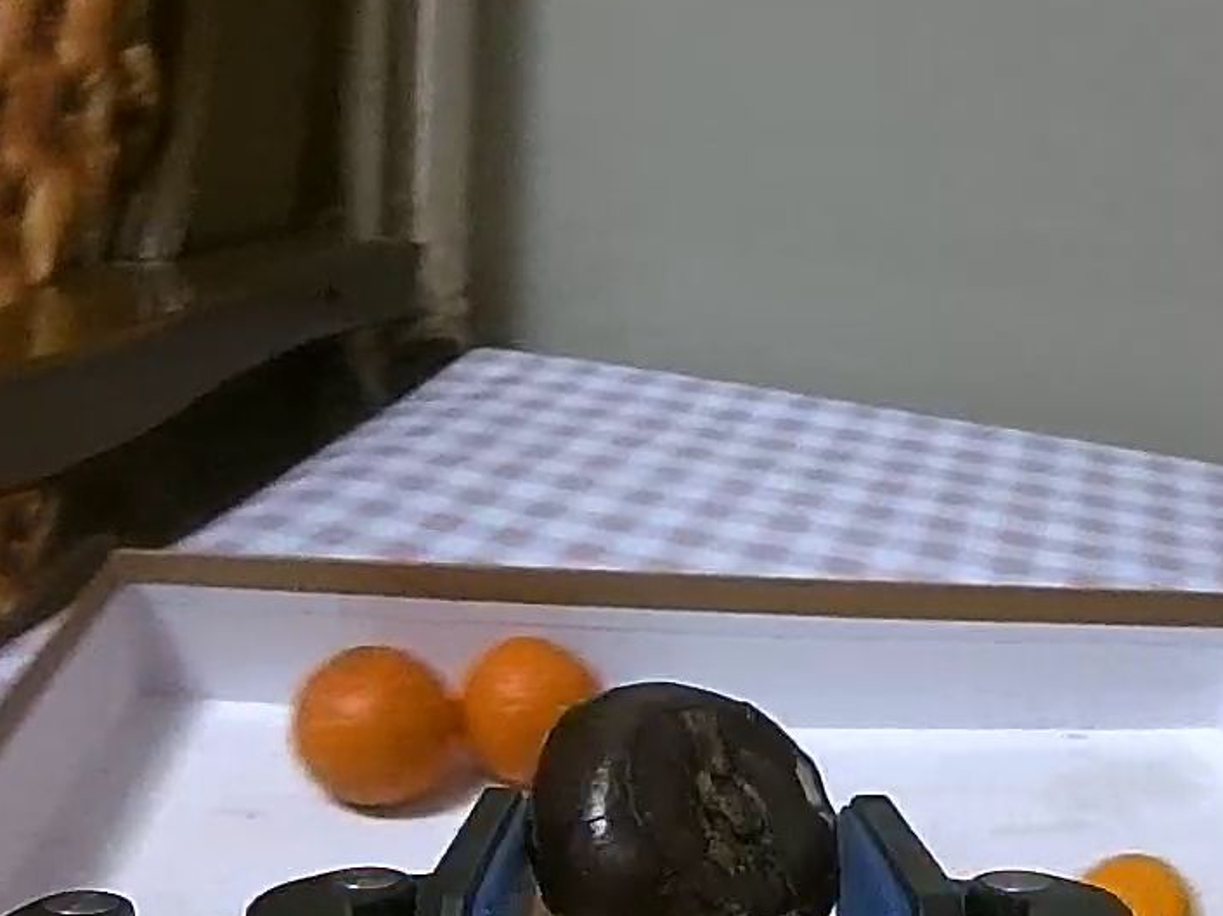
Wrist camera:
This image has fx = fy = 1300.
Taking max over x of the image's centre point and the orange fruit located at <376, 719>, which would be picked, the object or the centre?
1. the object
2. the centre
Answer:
2. the centre
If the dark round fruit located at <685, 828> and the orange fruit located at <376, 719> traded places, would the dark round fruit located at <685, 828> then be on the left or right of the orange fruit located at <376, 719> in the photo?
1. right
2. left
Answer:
2. left
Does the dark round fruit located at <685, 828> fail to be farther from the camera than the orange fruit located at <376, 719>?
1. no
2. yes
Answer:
2. yes
